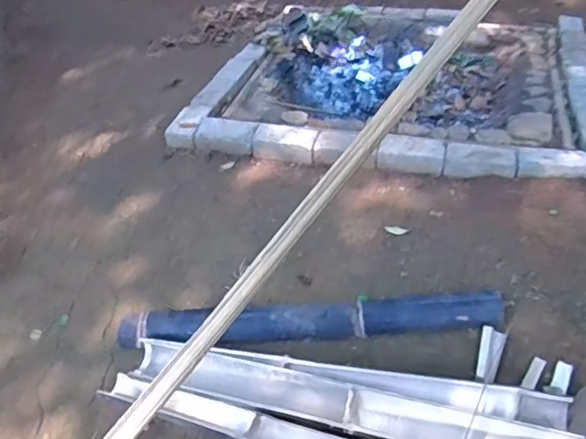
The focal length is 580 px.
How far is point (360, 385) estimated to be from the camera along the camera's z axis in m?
1.191

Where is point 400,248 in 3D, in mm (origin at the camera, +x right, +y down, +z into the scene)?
(309, 82, 1670)

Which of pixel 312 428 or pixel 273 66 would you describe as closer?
pixel 312 428

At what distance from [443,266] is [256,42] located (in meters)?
1.668

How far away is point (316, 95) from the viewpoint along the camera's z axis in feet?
8.551

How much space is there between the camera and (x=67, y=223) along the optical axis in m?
1.908

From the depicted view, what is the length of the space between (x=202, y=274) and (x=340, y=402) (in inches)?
22.80

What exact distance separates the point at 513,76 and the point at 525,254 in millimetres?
1255

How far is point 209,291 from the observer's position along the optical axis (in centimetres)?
156.2

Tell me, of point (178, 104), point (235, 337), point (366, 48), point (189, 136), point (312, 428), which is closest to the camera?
point (312, 428)

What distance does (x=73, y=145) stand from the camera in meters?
2.307

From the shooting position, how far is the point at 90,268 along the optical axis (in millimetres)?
1646

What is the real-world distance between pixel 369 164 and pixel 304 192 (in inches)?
9.43

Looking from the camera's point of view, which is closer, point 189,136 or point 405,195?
point 405,195

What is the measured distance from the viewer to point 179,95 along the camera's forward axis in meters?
2.514

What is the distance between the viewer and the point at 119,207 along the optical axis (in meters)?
1.942

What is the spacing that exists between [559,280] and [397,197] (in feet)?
1.793

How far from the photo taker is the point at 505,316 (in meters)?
1.397

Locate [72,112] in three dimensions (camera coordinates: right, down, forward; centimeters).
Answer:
(-94.9, -46.1, 249.0)

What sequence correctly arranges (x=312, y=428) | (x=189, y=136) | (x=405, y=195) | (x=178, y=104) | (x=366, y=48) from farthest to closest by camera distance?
(x=366, y=48) → (x=178, y=104) → (x=189, y=136) → (x=405, y=195) → (x=312, y=428)

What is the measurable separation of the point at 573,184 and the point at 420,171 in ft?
1.574

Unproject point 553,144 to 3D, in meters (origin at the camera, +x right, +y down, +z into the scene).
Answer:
(0.923, -0.267, 2.051)

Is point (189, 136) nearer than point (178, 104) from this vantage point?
Yes
